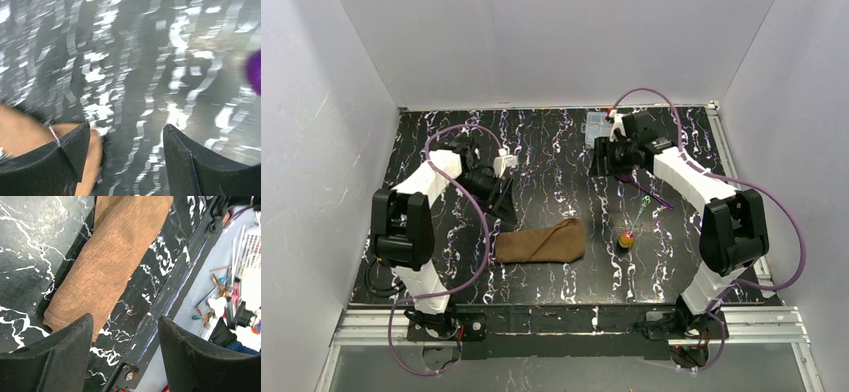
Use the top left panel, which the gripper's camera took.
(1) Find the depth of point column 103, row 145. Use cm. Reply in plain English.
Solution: In camera coordinates, point column 103, row 145 has a depth of 30.6cm.
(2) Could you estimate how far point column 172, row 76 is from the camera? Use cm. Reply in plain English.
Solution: From the lens, point column 172, row 76 is about 24.7cm away.
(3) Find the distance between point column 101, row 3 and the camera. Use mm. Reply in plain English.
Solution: Point column 101, row 3 is at a depth of 267mm.
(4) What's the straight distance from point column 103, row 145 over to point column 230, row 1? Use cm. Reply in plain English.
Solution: Point column 230, row 1 lies at a distance from point column 103, row 145 of about 24.7cm.
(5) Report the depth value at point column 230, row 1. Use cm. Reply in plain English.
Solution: The estimated depth of point column 230, row 1 from the camera is 20.9cm.
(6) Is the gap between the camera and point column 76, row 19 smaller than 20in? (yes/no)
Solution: yes
